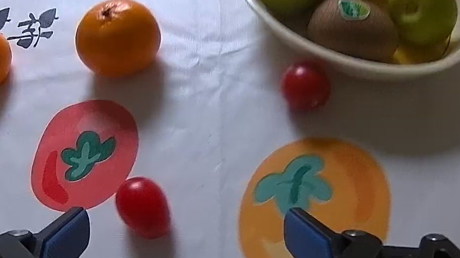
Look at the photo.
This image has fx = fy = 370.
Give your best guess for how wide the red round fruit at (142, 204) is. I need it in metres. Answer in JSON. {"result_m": 0.027}
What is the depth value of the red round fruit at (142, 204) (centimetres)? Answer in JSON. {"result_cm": 19.2}
